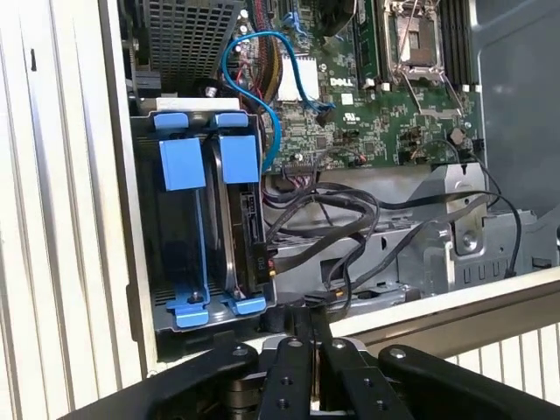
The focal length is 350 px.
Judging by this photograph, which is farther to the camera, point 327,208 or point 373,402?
point 327,208

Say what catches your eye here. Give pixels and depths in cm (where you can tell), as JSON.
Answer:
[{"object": "disk", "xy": [244, 224], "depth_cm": 19.8}, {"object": "thin blue cable", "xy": [274, 34]}]

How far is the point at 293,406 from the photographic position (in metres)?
0.081

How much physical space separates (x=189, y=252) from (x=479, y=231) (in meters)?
0.276

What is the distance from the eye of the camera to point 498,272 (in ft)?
1.095

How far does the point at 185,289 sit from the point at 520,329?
245 mm

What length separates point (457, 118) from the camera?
0.417 meters

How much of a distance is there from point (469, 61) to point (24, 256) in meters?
0.514

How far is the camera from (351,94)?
37.2 cm

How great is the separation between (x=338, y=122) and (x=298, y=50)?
8.3 centimetres

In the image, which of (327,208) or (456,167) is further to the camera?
(327,208)

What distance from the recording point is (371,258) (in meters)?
0.287

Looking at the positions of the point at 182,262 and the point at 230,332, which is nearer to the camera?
the point at 230,332

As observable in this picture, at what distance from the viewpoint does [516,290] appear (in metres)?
0.249

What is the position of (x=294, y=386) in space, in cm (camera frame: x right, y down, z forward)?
(0.4, 4.5, 9.1)

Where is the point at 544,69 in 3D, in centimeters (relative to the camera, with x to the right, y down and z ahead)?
(28.4, -15.5, 36.6)

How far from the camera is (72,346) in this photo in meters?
0.304

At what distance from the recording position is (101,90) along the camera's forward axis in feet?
1.037
